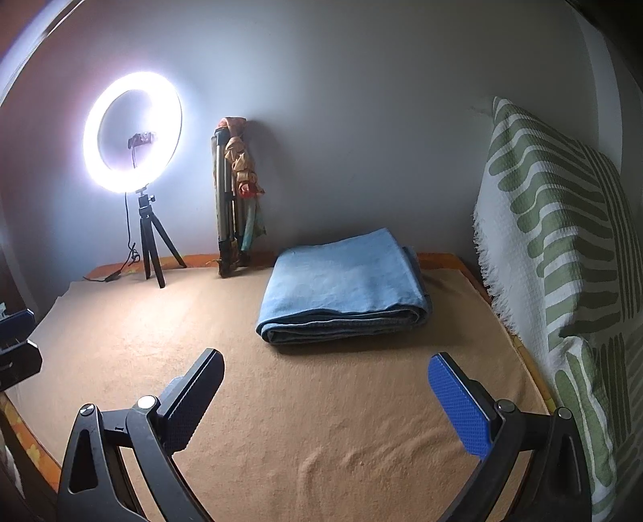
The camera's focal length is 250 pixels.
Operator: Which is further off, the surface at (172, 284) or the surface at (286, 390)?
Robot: surface at (172, 284)
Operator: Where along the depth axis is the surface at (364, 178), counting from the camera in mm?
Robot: 489
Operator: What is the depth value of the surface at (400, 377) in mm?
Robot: 287
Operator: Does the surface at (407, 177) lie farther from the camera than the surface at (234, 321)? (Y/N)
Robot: Y
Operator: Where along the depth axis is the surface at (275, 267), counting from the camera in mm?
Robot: 473
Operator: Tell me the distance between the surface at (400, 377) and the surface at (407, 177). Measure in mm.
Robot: 402
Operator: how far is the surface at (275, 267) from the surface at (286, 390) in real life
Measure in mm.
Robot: 257
